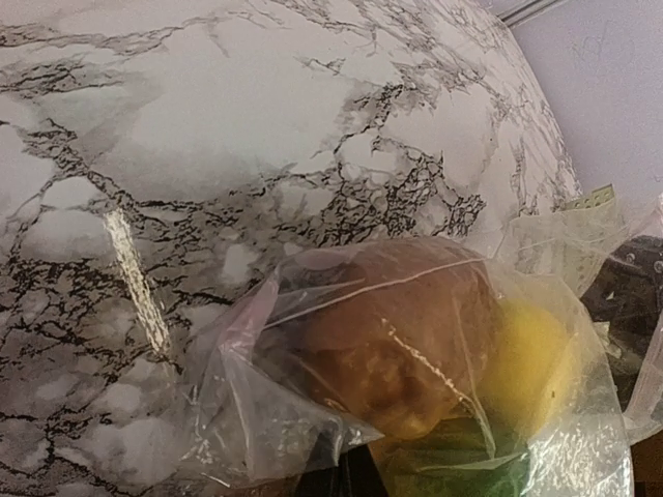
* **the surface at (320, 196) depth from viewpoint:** 14.7 cm.
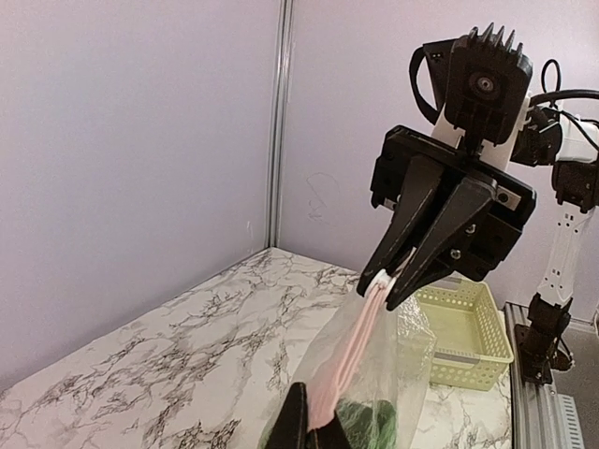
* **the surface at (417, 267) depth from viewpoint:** 13.5 cm.
